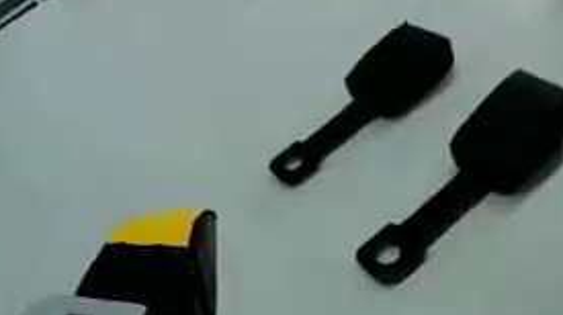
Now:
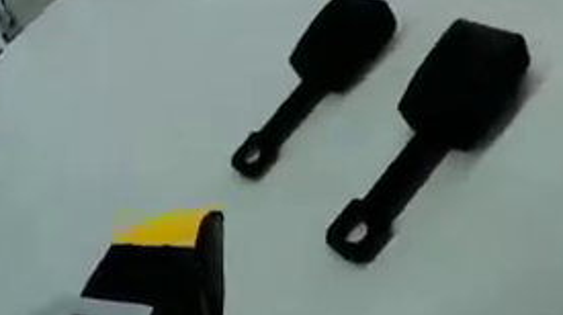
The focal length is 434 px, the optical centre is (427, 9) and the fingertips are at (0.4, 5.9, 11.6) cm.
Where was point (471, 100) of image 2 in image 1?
[518, 148]
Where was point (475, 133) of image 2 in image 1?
[518, 180]
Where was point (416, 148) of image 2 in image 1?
[459, 185]
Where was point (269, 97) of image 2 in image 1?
[317, 110]
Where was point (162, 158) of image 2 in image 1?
[199, 149]
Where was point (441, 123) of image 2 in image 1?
[486, 166]
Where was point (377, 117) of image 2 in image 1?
[424, 148]
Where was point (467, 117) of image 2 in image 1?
[512, 163]
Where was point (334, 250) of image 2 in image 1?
[363, 268]
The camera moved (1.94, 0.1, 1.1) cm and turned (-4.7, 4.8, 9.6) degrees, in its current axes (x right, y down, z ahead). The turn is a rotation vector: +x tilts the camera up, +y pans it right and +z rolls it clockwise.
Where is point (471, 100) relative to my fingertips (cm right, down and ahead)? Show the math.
In image 1: (518, 148)
Lens distortion: too large to triangulate
Estimated depth ≈ 22.1 cm
Right of the camera = (x − centre x) × depth ÷ focal length = (471 − 427) × 22.1 ÷ 434 = 2.2 cm
Down from the camera = (y − centre y) × depth ÷ focal length = (100 − 9) × 22.1 ÷ 434 = 4.6 cm
From the fingertips = (right, down, depth) − fingertips = (2.2, 4.6, 22.1) − (0.4, 5.9, 11.6) = (1.8, -1.3, 10.5) cm
Between the fingers? no
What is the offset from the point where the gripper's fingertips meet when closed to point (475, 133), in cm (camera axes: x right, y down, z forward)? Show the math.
In image 1: (518, 180)
Lens distortion: too large to triangulate
Estimated depth ≈ 22.6 cm
Right of the camera ≈ 2.6 cm
Down from the camera ≈ 6.7 cm
From the fingertips = (right, down, depth) − fingertips = (2.6, 6.7, 22.6) − (0.4, 5.9, 11.6) = (2.2, 0.8, 11.0) cm
Between the fingers? no
